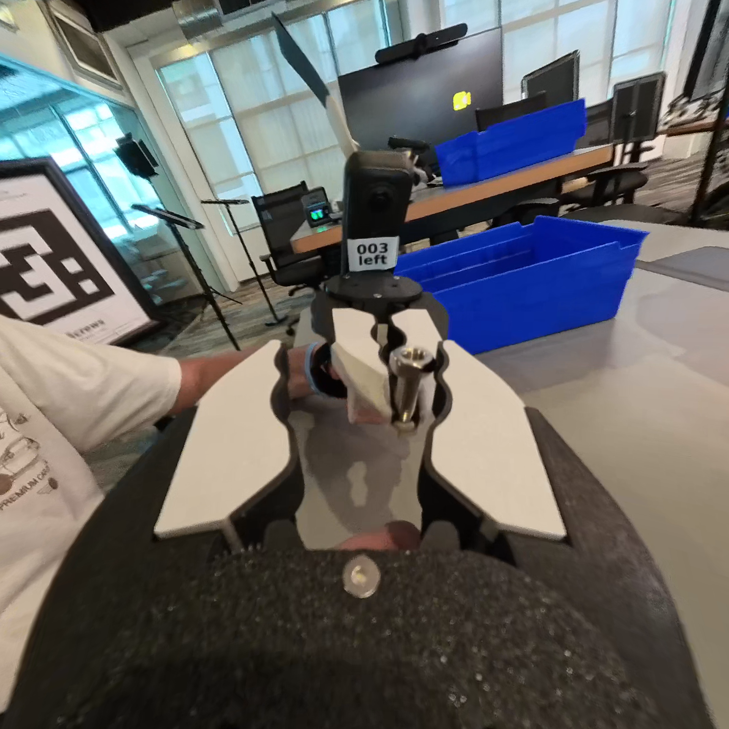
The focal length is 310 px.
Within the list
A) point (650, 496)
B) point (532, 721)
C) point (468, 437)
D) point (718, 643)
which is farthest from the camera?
point (650, 496)

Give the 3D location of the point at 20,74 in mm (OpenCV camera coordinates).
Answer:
(-3113, -2625, 2766)

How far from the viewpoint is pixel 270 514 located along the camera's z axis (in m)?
0.068

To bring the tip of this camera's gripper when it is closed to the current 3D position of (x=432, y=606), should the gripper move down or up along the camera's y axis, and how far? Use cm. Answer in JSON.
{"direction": "down", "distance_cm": 4.6}

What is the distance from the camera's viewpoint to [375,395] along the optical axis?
14.4cm

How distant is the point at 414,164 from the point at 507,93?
4.660m

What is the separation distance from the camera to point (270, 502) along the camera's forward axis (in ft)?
0.219

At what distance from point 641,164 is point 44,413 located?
2069 millimetres

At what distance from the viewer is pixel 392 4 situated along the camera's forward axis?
363.0 centimetres

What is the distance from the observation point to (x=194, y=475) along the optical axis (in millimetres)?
69

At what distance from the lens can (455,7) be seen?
3.732m

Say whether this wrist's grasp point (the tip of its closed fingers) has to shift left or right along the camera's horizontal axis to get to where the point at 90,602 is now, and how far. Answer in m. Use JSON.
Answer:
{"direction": "left", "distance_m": 0.043}

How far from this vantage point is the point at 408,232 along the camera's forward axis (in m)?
0.747

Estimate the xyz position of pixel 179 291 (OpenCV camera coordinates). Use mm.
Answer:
(-2533, -1005, 4185)

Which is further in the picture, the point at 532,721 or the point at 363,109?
the point at 363,109

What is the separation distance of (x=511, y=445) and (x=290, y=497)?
5.6 cm

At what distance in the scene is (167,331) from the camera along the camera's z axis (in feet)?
11.774

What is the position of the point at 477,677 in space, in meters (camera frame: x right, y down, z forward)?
(0.015, 0.040, 0.040)

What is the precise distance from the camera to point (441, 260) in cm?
52.4

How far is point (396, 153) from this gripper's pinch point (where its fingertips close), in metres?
0.143

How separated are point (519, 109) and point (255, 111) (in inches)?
160.60

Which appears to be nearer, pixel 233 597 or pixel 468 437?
pixel 233 597

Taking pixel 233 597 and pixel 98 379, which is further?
pixel 98 379

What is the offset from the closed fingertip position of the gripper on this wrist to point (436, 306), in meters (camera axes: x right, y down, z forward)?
(0.052, -0.031, 0.072)

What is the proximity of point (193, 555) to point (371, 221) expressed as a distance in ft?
0.704

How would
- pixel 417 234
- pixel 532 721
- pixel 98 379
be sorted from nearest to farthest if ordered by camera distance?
1. pixel 532 721
2. pixel 98 379
3. pixel 417 234

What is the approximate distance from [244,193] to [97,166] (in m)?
1.708
